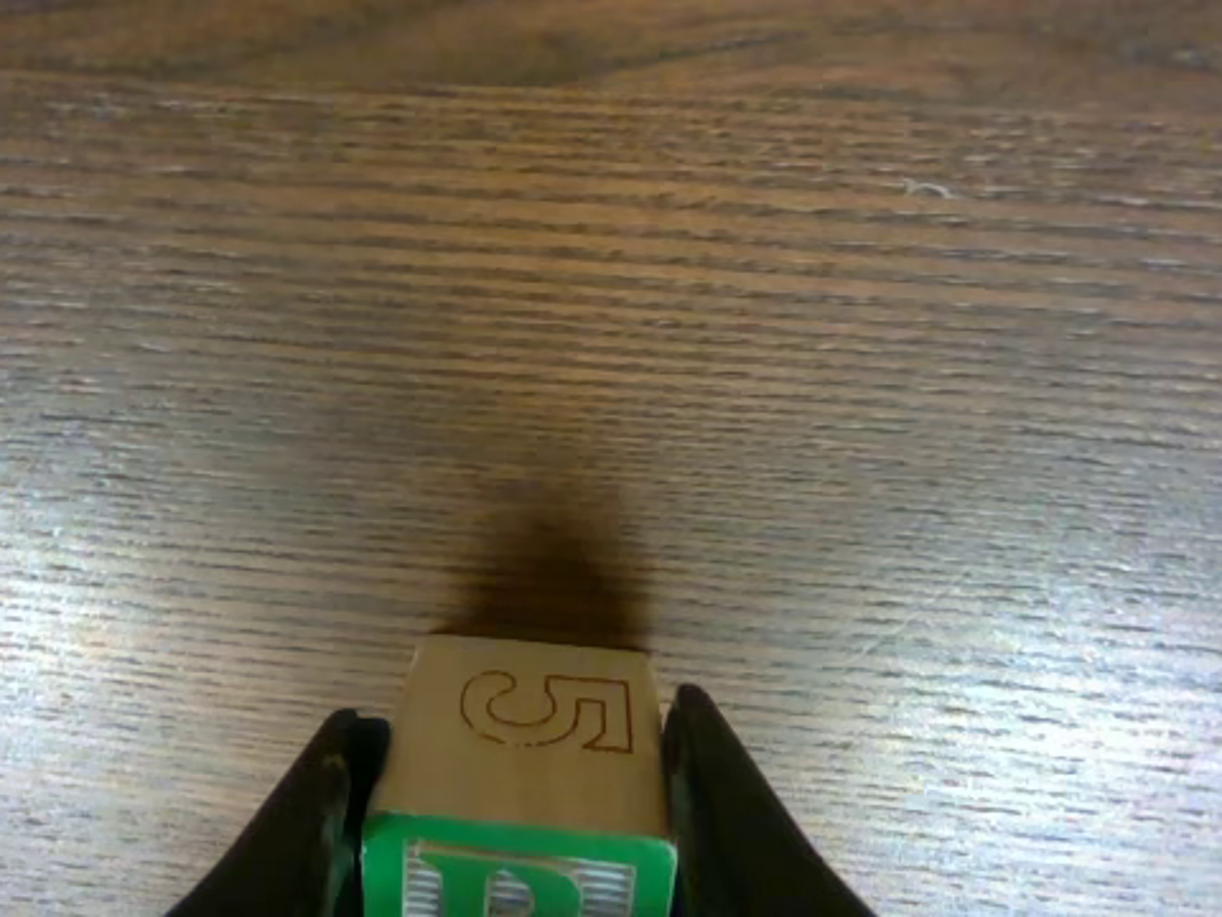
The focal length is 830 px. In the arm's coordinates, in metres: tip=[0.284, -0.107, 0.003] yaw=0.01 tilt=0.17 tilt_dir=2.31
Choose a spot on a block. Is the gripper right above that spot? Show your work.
Block: pixel (515, 818)
Where the gripper would land: (487, 753)
Gap right in the picture ≈ 0.004 m
Gap up in the picture ≈ 0.008 m (as if seen from straight overhead; perspective puts the point's pixel below the landing spot)
Picture right, in the arm's axes = (cos(yaw), sin(yaw)) = (cos(0.01), sin(0.01)) = (1.000, 0.010)
Picture up, in the arm's axes = (-sin(yaw), cos(yaw)) = (-0.010, 1.000)
Move = gap right × picture right + gap up × picture up = 0.004 × (1.000, 0.010) + 0.008 × (-0.010, 1.000) = (0.004, 0.008) m
New position = tip + move = (0.284, -0.107) + (0.004, 0.008) = (0.288, -0.099) m
Length of the move = √(0.004² + 0.008²) = 0.009 m
Lined up (within 0.02 m)? 0.009 < 0.02, so yes
